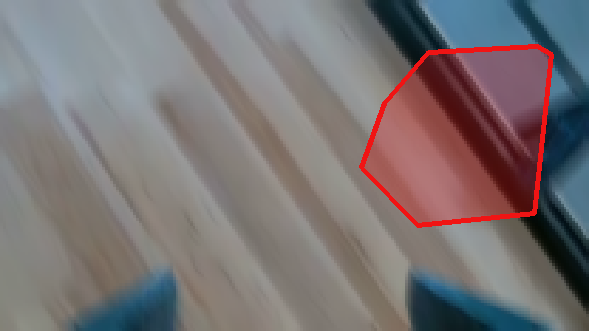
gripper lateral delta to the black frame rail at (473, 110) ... 14.2 cm right
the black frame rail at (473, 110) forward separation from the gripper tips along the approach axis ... 19.8 cm
